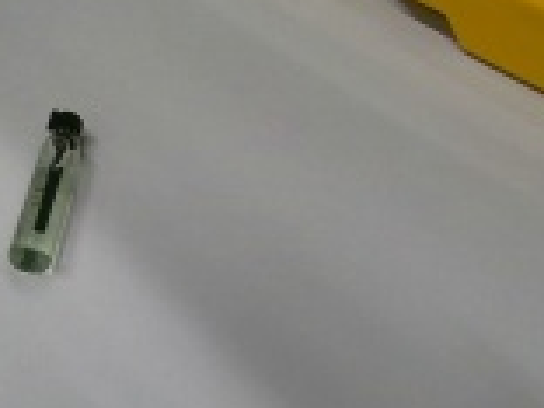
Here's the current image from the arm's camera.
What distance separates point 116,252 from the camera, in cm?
18.3
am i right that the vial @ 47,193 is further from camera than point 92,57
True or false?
false
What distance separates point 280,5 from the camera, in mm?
260
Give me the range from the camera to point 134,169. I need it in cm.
20.5
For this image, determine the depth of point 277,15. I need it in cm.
25.6
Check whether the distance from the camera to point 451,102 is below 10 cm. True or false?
false
